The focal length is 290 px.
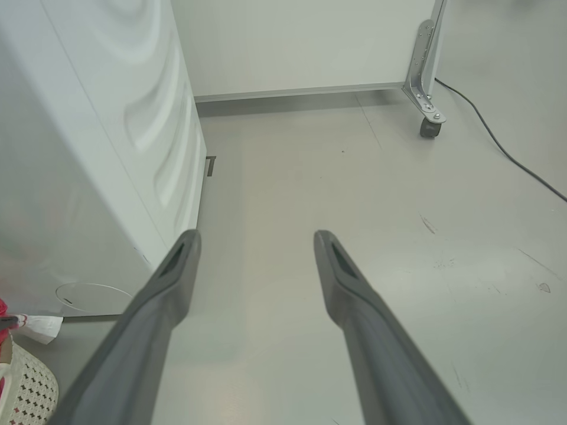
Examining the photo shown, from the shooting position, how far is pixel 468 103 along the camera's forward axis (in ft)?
3.232

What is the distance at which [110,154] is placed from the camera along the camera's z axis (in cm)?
27.5

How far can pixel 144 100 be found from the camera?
38.1cm

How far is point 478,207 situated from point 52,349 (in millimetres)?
866

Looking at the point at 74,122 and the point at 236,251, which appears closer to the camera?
the point at 74,122

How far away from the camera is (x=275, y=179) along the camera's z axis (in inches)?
29.47

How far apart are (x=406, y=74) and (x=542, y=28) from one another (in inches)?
46.88

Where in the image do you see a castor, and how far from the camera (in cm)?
(430, 128), 82.6 cm

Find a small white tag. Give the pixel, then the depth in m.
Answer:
[39,329], 0.347 m

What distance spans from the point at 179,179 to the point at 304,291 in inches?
11.84

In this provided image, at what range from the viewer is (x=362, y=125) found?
0.915 metres

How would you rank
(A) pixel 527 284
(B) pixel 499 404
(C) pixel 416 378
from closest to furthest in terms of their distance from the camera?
(C) pixel 416 378 → (B) pixel 499 404 → (A) pixel 527 284

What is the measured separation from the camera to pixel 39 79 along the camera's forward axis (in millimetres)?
185

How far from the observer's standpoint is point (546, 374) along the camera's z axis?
1.392 ft

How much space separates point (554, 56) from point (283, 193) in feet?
4.311

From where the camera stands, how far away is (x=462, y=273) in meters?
0.551

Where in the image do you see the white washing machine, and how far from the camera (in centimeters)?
(44, 147), 21.1 centimeters

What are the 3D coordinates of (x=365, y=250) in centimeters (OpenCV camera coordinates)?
(15.6, 7.5, 58.9)

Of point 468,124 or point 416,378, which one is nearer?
point 416,378

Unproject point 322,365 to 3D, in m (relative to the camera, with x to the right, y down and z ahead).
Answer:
(0.057, 0.231, 0.430)
